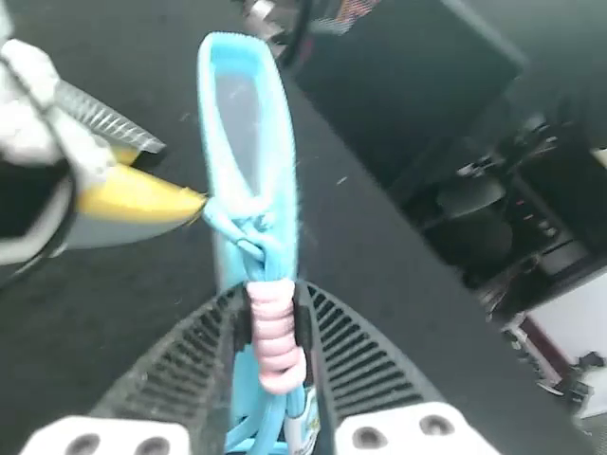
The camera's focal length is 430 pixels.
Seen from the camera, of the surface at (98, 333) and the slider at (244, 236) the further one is the surface at (98, 333).
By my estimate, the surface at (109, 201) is 5.7 inches from the camera.
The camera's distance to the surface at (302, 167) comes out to 18.7 inches.
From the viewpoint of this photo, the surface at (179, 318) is 12.3 inches away.
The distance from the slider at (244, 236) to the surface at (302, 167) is 13.5 inches.
